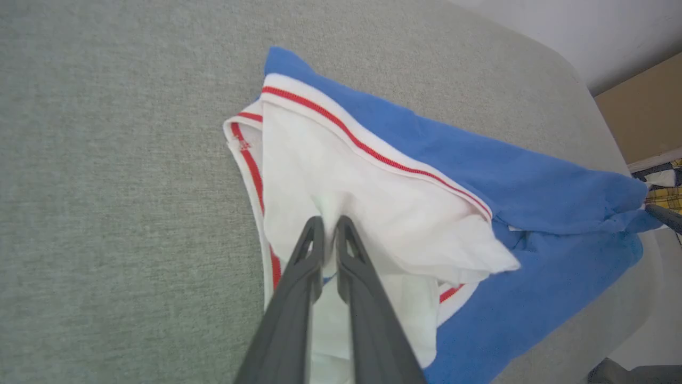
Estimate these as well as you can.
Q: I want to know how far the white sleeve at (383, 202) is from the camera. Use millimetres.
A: 149 mm.
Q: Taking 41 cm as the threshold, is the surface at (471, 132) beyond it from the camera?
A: No.
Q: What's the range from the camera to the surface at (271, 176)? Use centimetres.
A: 13.3 cm.
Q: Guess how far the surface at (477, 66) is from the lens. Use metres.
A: 0.291 m.
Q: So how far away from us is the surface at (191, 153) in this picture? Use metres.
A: 0.135 m.
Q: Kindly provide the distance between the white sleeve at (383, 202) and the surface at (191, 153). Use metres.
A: 0.106 m.
